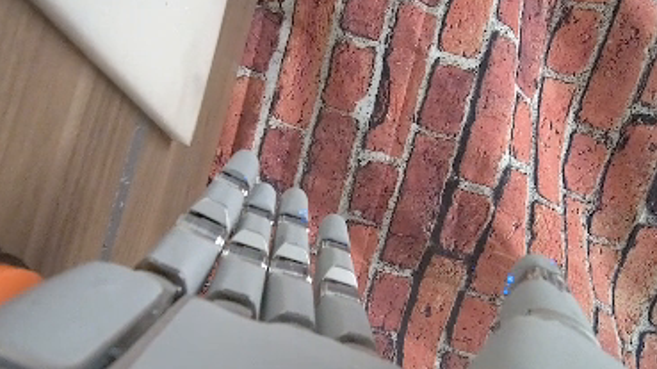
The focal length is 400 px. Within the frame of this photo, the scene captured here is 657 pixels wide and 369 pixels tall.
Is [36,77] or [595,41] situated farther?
[595,41]

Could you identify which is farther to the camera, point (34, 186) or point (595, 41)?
point (595, 41)

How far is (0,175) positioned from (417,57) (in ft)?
1.651

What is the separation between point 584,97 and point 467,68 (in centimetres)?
22.0

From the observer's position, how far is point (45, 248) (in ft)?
0.656

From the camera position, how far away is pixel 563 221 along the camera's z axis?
606 mm

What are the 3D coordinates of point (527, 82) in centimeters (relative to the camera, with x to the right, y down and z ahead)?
(30.0, -13.7, 61.2)

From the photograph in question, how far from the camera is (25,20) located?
0.518 feet

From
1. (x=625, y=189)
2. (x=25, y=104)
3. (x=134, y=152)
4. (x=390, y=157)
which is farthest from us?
(x=625, y=189)

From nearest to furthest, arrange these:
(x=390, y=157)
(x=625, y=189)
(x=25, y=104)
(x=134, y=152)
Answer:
(x=25, y=104) → (x=134, y=152) → (x=390, y=157) → (x=625, y=189)

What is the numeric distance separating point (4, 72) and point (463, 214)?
0.527 metres

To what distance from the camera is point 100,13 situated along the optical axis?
188mm

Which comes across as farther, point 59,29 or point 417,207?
point 417,207

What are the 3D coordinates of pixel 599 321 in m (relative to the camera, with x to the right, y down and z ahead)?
(0.420, 0.198, 0.595)

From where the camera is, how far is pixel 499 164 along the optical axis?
56.1cm

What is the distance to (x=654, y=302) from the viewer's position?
63.3 centimetres

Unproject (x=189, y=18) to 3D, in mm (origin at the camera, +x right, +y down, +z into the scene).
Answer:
(-97, -105, 291)

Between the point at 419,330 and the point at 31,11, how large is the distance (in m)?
0.588

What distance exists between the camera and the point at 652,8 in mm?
604

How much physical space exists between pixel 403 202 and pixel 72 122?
0.445m

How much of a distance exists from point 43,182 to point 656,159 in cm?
75.9

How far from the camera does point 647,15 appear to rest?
23.70 inches

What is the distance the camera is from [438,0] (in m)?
0.571
